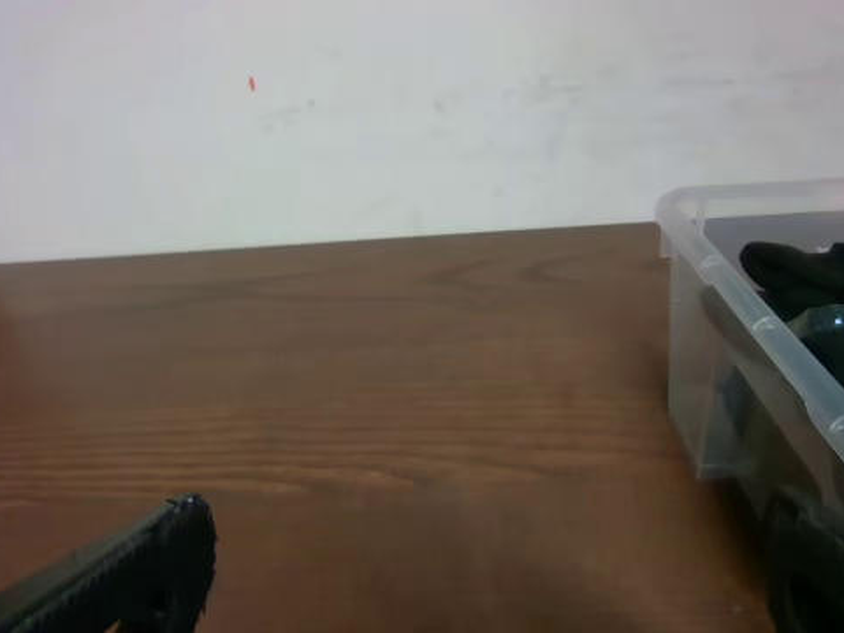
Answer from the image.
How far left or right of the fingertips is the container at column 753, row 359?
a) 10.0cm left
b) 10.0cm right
b
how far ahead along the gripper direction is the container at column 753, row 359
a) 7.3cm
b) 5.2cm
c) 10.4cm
c
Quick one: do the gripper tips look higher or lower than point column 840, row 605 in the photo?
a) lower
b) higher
b
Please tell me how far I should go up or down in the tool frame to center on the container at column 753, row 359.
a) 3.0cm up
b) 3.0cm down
b
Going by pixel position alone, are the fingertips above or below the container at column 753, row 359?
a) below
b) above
a
